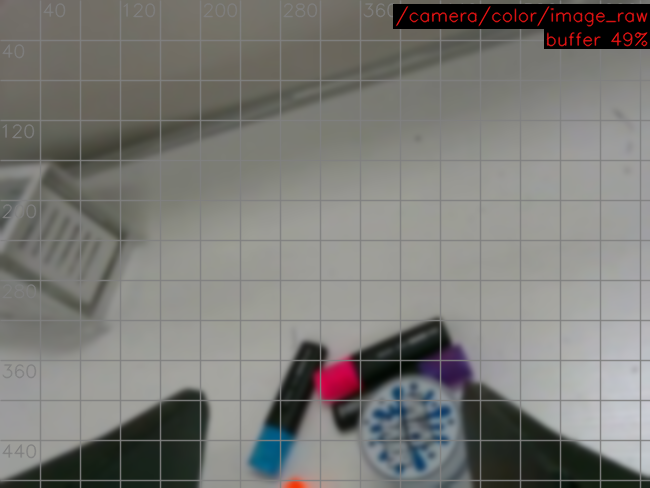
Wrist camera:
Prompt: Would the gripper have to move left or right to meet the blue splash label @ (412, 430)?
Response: right

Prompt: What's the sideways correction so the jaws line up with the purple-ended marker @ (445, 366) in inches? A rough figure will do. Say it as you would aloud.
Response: right three inches

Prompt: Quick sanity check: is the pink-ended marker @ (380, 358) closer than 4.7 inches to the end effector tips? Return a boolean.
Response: false

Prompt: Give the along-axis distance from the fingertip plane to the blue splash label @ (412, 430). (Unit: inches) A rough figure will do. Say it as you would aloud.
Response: three inches

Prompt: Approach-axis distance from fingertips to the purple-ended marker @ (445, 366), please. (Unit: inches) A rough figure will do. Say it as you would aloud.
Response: six inches

